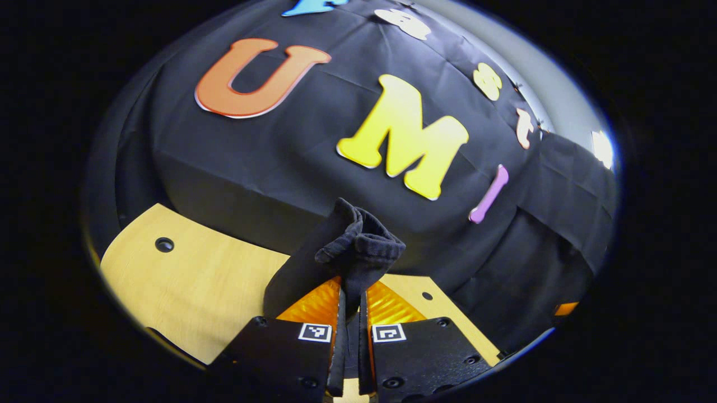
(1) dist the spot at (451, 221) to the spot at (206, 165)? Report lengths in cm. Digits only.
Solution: 69.0
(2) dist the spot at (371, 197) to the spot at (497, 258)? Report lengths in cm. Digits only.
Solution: 69.6
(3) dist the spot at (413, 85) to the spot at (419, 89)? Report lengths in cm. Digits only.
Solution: 1.9
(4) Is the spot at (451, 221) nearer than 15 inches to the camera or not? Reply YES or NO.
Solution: NO
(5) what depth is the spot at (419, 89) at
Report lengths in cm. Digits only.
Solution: 32.3
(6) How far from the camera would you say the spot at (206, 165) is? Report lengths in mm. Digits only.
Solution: 263
